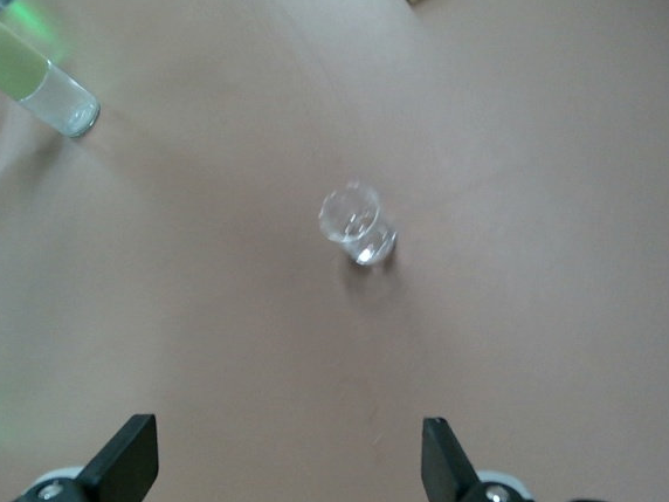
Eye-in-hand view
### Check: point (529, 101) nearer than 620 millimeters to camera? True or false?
True

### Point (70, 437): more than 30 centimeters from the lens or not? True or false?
True

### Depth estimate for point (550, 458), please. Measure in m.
It's about 0.289 meters away.

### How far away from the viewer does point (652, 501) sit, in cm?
26.3 centimeters or so.

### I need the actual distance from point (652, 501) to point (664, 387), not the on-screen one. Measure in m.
About 0.067 meters apart.

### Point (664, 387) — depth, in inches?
I'd say 11.1 inches.

